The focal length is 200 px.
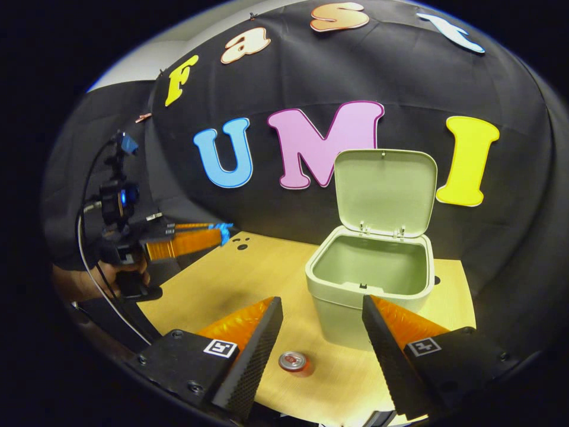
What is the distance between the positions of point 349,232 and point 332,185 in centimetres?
23.0

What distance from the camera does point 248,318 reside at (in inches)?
4.29

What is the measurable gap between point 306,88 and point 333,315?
0.63 m

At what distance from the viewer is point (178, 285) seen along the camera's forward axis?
67.1cm

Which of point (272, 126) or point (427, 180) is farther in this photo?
point (272, 126)

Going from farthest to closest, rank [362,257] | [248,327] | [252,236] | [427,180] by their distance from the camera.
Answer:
[252,236]
[362,257]
[427,180]
[248,327]

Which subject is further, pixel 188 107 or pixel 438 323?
pixel 188 107

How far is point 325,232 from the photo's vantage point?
722mm

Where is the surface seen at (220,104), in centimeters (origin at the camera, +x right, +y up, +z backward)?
(-27.4, 47.3, -60.2)

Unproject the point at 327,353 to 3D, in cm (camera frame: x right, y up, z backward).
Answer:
(8.0, -37.0, -32.7)

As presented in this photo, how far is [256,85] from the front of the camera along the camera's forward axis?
0.51m

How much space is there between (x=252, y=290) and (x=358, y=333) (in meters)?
0.43

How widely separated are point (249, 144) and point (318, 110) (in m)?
0.29

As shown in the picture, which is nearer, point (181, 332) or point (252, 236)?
point (181, 332)

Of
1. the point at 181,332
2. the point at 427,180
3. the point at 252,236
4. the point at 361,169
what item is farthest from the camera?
the point at 252,236

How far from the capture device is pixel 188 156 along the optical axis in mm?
826

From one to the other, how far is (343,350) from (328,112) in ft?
2.29

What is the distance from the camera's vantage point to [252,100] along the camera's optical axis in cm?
55.1

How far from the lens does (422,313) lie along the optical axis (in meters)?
0.35

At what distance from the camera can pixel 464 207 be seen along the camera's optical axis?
1.213 feet

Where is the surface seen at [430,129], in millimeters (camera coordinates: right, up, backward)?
(347, 249, -331)

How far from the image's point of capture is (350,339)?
0.973ft

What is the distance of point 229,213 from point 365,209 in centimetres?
72.7
